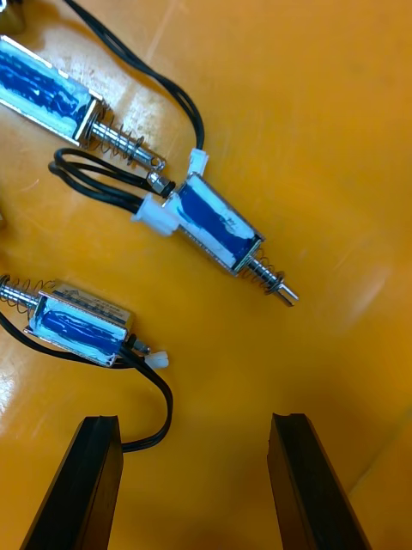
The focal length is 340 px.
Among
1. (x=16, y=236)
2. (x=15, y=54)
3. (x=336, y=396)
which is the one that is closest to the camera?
(x=15, y=54)

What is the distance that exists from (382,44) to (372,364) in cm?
11.1

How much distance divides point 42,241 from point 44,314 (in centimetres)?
2.4

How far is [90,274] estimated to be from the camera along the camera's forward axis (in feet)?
0.377

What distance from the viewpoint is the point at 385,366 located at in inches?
5.13

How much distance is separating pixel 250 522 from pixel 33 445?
0.096m

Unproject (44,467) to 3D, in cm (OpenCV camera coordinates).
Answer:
(-6.1, 7.9, 13.1)

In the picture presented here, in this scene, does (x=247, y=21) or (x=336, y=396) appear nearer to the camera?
(x=247, y=21)

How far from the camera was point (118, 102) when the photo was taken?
0.340ft

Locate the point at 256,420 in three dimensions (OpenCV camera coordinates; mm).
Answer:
(23, 60, 132)

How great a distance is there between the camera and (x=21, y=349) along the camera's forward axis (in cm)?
12.0

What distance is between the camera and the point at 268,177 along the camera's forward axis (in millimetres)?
112

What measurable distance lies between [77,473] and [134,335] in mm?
44

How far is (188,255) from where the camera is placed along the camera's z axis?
0.116 m

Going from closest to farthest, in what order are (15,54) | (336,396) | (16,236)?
(15,54)
(16,236)
(336,396)

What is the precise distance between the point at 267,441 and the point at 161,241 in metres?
0.090

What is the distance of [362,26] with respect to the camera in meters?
0.104

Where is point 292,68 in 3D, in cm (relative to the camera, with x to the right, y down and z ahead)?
(3.0, -6.2, 10.5)

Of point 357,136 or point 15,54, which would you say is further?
point 357,136

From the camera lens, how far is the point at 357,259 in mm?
120

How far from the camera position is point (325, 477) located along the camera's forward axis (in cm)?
7.8

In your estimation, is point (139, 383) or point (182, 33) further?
point (139, 383)

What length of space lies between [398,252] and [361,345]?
3.7 cm
